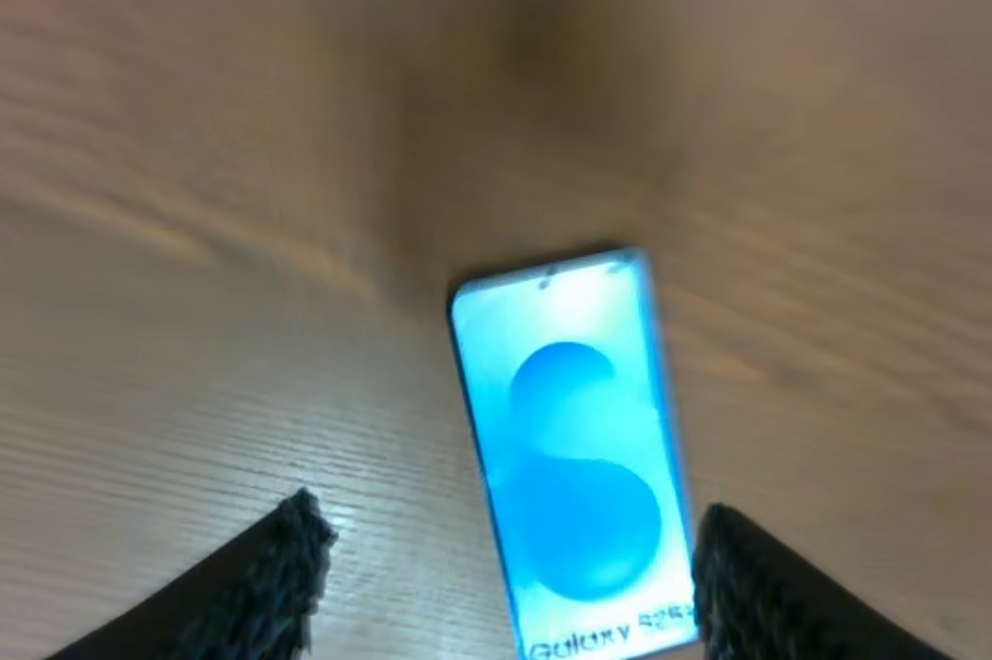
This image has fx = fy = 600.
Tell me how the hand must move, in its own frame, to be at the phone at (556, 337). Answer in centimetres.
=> right: 1.8, then down: 3.1, then forward: 13.3
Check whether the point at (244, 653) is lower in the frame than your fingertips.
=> yes
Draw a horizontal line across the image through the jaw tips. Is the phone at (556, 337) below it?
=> no
